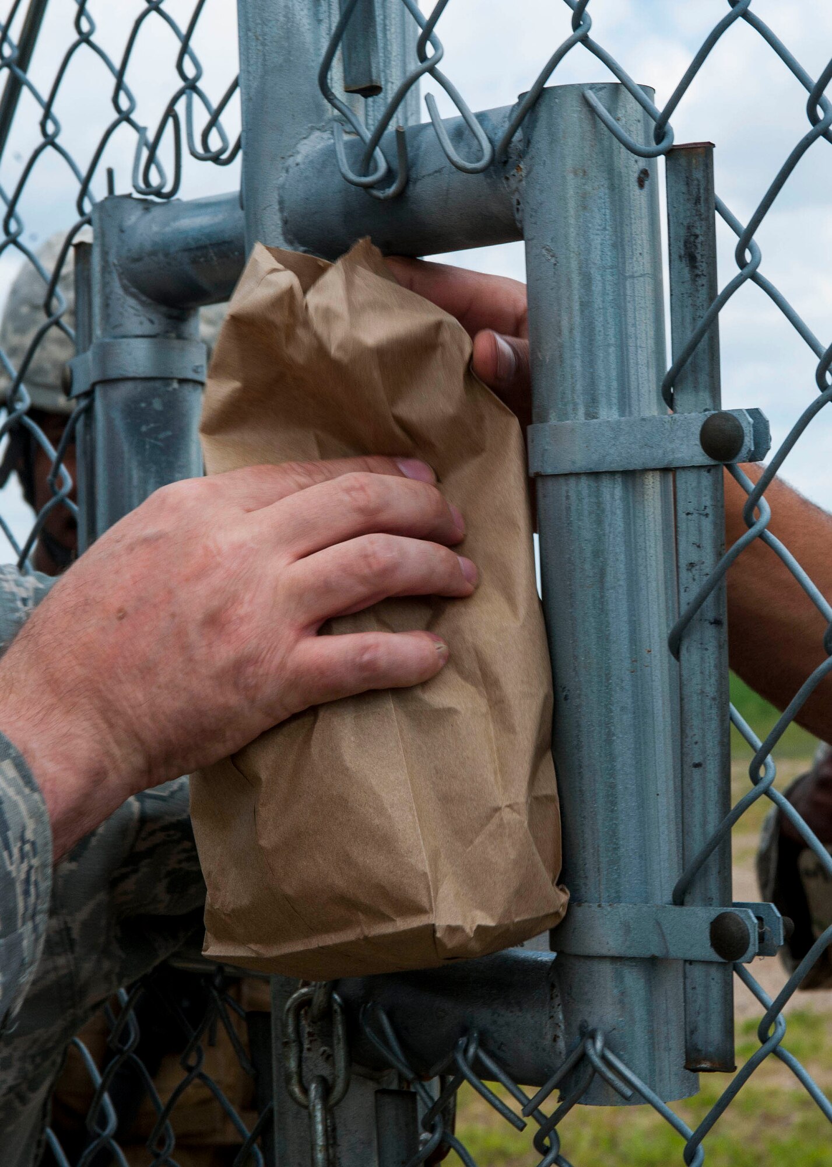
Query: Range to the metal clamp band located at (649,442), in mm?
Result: 617 millimeters
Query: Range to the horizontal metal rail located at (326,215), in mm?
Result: 687 millimeters
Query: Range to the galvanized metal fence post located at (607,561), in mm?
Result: 626 millimeters
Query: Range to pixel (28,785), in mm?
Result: 658 millimeters
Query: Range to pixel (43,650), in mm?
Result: 677 millimeters
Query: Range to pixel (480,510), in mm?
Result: 647 millimeters
